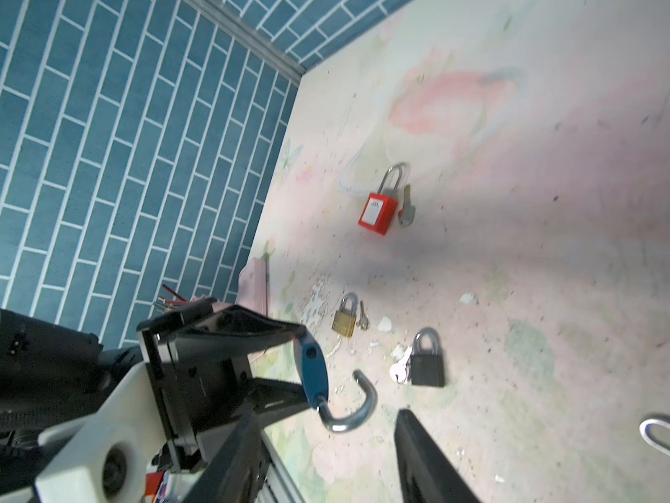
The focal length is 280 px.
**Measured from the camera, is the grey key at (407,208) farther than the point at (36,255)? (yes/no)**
No.

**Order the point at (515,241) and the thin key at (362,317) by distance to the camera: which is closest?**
The point at (515,241) is closer.

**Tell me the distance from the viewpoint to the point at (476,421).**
24.4 centimeters or so.

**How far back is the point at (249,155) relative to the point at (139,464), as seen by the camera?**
Roughly 63.0 centimeters.

